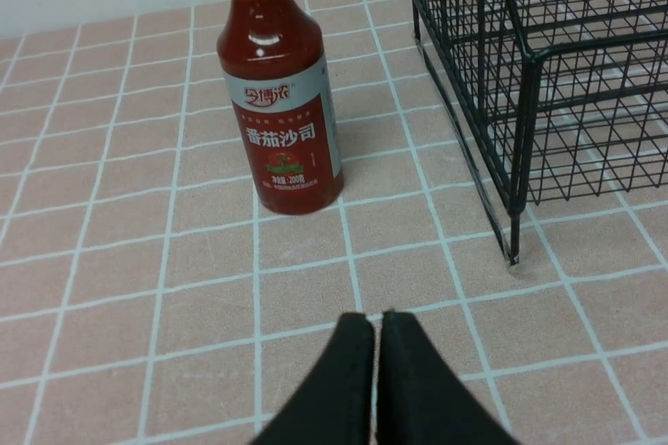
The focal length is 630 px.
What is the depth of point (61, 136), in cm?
41.5
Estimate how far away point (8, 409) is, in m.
0.267
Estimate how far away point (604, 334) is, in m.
0.268
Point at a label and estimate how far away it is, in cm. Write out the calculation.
Pixel: (284, 105)
Edge pixels: (242, 136), (334, 118)
Apparent size = √((334 - 242)² + (136 - 118)²) = 94 px
Actual size ≈ 4.6 cm
Depth = focal length × actual size / apparent size = 630 × 4.6 / 94 = 30.8 cm
